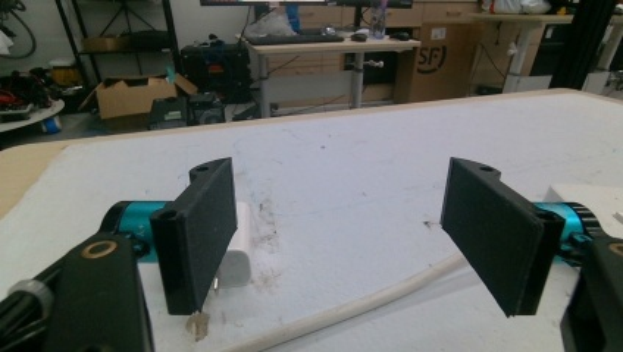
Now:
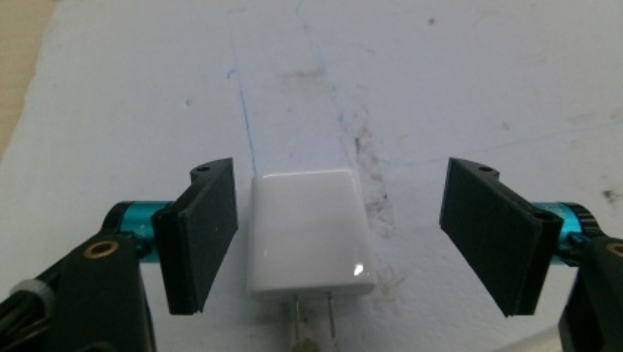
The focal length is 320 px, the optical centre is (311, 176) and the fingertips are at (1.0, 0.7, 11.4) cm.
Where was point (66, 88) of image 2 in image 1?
[59, 187]
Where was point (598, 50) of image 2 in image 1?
[426, 156]
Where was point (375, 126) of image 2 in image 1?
[275, 197]
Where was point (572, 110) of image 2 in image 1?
[408, 184]
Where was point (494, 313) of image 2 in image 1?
[341, 288]
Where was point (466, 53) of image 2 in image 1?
[343, 161]
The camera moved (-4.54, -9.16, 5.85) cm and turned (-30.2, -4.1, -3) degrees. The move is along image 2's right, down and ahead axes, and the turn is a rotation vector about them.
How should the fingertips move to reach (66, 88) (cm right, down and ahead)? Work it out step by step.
In image 1: (59, 187)
Lens distortion: small
With the camera's turn undone = (59, 187) rotated by (30.2, 4.1, 3) degrees = (67, -6)
Disparity in y = -6 - 88 = -94 px
Pixels from centre = -6 - 176 = -182 px
Depth = (focal length * move down - pixels from centre * move ahead) / disparity = (320 * (-9.16) - (-182) * 5.85) / (-94) = (-2931.2 - (-1064.7)) / (-94) = -1866.5 / (-94) = 19.9 cm
Right of the camera ≈ -15.4 cm
Down from the camera ≈ -5.5 cm
Offset = (right, down, depth) - fingertips = (-15.4, -5.5, 19.9) - (1.0, 0.7, 11.4) = (-16.4, -6.2, 8.5) cm
Between the fingers? no
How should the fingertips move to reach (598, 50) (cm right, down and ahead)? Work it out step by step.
In image 1: (426, 156)
Lens distortion: small
With the camera's turn undone = (426, 156) rotated by (30.2, 4.1, 3) degrees = (485, -33)
Disparity in x = 485 - 598 = -113 px
Pixels from centre = 485 - 311 = 174 px
Depth = (focal length * move right - pixels from centre * move ahead) / disparity = (320 * (-4.54) - 174 * 5.85) / (-113) = (-1452.8 - 1017.9) / (-113) = -2470.7 / (-113) = 21.9 cm
Right of the camera ≈ 19.8 cm
Down from the camera ≈ -8.7 cm
Offset = (right, down, depth) - fingertips = (19.8, -8.7, 21.9) - (1.0, 0.7, 11.4) = (18.8, -9.4, 10.5) cm
Between the fingers? no
